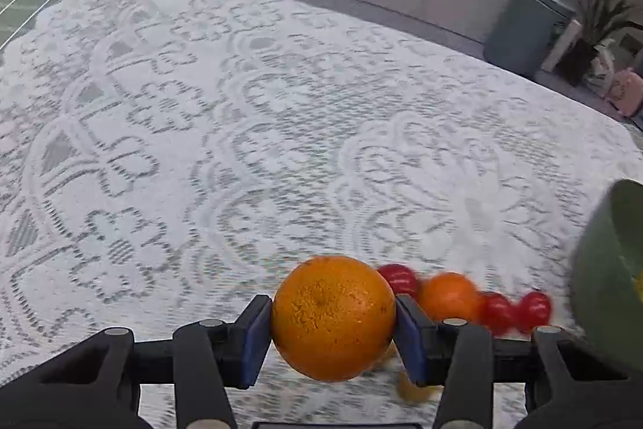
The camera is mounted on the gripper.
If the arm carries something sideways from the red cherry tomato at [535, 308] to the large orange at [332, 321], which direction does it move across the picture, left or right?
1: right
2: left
2
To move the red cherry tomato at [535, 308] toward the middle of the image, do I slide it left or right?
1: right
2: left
2
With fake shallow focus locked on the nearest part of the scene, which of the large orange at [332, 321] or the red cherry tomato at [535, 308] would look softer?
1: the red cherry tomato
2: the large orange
1
